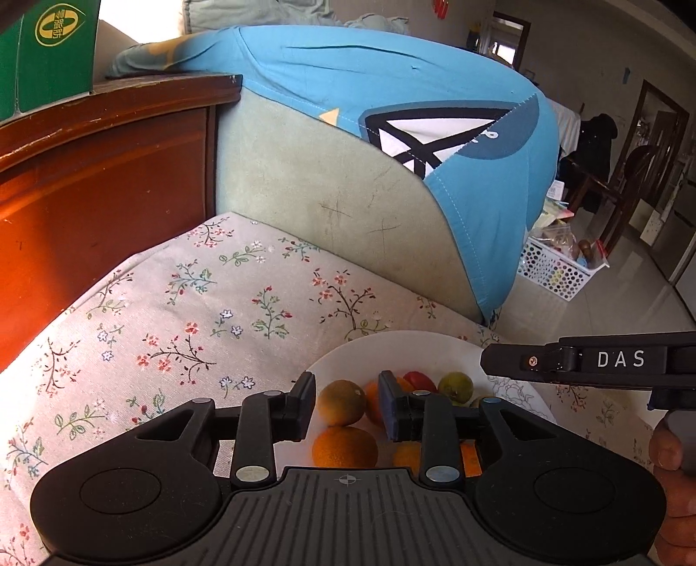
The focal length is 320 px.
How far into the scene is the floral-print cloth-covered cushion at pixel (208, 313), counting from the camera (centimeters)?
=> 23.6
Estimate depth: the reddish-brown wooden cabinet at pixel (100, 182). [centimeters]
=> 19.3
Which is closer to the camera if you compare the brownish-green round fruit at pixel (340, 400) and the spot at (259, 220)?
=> brownish-green round fruit at pixel (340, 400)
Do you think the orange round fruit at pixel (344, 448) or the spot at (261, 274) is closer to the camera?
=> orange round fruit at pixel (344, 448)
